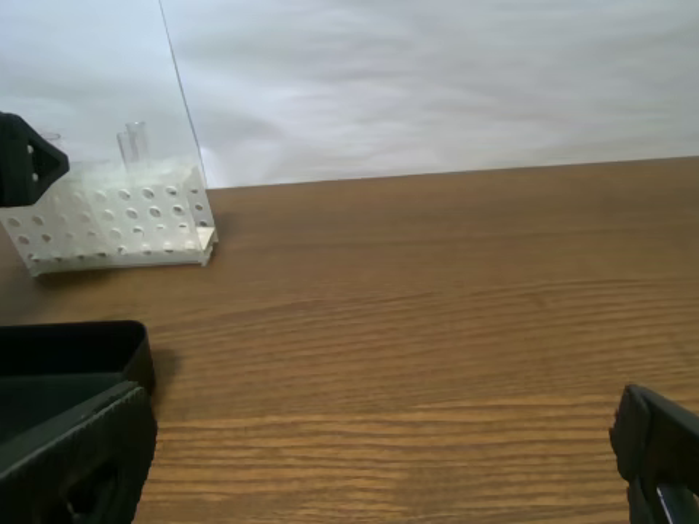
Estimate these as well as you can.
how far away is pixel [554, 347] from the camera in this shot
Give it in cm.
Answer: Roughly 34.4cm
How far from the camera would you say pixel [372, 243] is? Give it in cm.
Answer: Roughly 49.3cm
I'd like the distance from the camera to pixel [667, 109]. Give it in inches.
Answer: Roughly 22.7in
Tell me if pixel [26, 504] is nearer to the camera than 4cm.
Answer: No
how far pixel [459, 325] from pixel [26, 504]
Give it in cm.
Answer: Roughly 33.4cm
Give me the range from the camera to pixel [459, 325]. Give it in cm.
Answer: Roughly 37.5cm
